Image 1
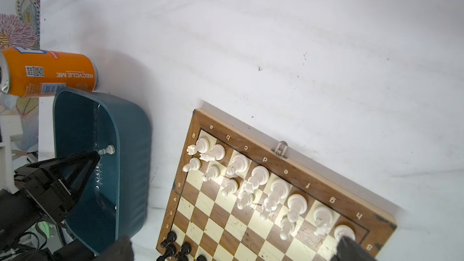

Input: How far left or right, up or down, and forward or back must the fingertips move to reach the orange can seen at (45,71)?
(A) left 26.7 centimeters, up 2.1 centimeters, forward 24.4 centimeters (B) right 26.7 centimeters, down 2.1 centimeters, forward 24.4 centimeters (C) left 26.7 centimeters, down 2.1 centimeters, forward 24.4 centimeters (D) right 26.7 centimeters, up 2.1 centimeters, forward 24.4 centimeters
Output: (A) left 26.7 centimeters, up 2.1 centimeters, forward 24.4 centimeters
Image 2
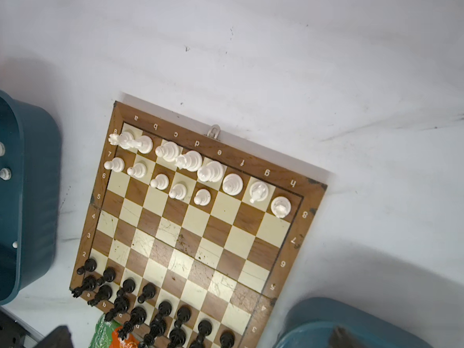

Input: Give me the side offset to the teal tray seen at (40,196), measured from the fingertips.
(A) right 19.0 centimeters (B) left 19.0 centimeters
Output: (B) left 19.0 centimeters
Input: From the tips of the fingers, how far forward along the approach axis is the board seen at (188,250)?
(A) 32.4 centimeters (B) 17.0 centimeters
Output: (B) 17.0 centimeters
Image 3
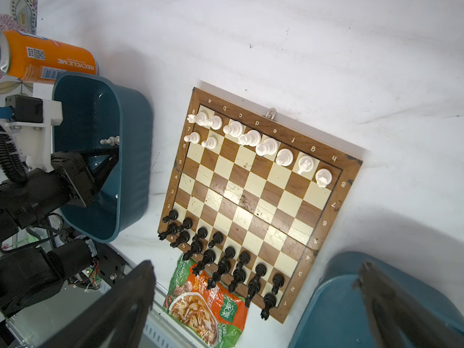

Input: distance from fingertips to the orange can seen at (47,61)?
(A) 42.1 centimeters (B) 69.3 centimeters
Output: (A) 42.1 centimeters
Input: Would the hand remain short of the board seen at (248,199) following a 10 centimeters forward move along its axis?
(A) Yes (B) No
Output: (A) Yes
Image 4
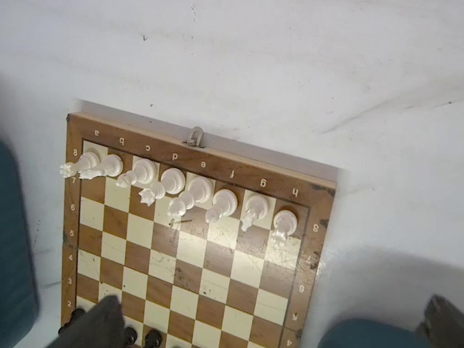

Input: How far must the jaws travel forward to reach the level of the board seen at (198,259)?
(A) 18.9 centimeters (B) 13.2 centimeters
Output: (B) 13.2 centimeters
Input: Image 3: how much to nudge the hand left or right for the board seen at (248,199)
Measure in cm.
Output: Left 0.8 centimeters
